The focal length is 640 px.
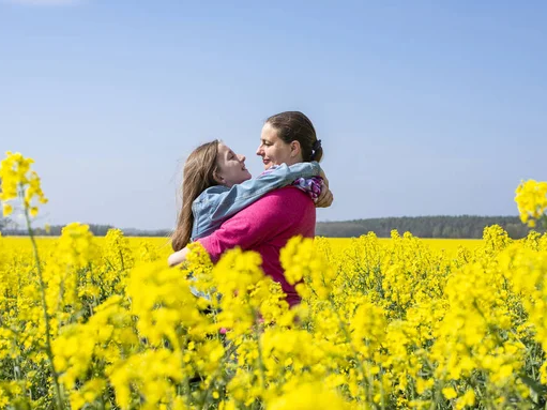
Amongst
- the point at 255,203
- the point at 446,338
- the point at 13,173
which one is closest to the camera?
the point at 13,173

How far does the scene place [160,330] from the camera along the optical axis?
1794 millimetres

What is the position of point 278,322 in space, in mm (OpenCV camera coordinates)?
(20, 449, 2446)

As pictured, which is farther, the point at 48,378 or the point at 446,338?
the point at 48,378

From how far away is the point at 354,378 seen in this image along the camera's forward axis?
2.75m

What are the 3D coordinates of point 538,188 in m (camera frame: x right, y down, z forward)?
(1.00, -0.06, 2.42)

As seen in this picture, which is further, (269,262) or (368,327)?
(269,262)

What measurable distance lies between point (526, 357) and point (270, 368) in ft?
6.46

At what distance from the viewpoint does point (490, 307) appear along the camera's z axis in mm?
2734

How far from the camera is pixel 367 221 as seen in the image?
124ft

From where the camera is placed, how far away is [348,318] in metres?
3.80

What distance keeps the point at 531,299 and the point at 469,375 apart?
10.1ft

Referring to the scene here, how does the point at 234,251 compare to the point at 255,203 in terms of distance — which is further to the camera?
the point at 255,203

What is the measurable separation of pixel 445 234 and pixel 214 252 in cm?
2779

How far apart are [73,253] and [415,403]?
147cm

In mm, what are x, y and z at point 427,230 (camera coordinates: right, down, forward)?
(7681, 1281, 32097)

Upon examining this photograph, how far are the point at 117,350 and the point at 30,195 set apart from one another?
0.97 metres

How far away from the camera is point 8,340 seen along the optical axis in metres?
3.45

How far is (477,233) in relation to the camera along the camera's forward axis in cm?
2932

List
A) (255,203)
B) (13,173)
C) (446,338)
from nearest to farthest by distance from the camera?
(13,173) < (446,338) < (255,203)

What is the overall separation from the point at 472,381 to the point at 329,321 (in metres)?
0.73

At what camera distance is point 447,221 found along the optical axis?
32.8 meters

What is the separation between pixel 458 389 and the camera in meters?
3.73
